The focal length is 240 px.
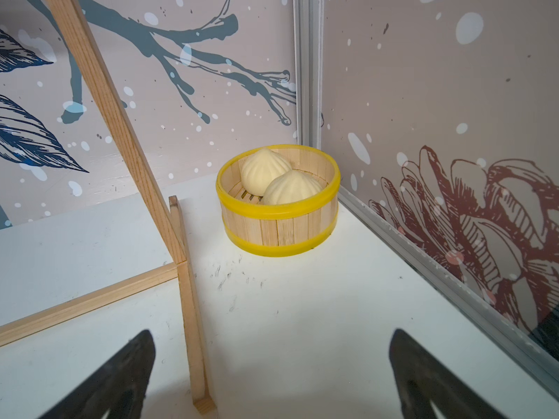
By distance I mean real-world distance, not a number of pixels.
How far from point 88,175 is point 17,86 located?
0.487 feet

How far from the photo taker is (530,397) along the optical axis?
0.171m

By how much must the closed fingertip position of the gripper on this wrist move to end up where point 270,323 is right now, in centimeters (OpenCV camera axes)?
(-0.5, 4.9, 12.4)

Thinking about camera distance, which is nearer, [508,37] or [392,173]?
[508,37]

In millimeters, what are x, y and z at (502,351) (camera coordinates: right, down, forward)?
(175, 105, 194)

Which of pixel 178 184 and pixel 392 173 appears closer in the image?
pixel 392 173

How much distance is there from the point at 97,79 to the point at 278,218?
7.18 inches

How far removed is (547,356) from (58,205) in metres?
0.691

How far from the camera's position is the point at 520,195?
0.727ft

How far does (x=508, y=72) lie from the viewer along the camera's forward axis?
20.4 cm

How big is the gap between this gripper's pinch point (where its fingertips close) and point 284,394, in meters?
0.114

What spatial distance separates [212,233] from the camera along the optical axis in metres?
0.321

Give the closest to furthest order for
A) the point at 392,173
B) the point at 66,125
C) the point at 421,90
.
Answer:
the point at 421,90
the point at 392,173
the point at 66,125

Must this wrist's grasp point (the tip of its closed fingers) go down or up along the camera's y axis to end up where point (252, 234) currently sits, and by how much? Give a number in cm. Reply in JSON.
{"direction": "up", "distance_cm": 2.3}

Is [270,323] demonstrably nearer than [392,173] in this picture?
Yes

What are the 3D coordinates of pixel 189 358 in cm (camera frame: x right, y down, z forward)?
(-7.0, 10.6, 17.8)

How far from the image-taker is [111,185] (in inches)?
17.27

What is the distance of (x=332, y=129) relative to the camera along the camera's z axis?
46.3 cm

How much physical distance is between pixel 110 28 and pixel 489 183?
1.766 ft

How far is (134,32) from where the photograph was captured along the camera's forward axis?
1.192ft

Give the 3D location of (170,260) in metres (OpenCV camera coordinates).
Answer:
(-0.136, 0.059, 0.287)

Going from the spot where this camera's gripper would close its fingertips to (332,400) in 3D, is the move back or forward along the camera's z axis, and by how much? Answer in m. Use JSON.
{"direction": "forward", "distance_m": 0.078}

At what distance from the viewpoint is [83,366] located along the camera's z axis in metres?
0.198

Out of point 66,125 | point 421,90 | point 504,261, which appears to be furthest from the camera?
point 66,125

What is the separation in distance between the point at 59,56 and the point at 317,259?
47.2 cm

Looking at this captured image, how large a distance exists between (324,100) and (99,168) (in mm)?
442

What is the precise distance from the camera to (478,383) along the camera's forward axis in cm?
17.9
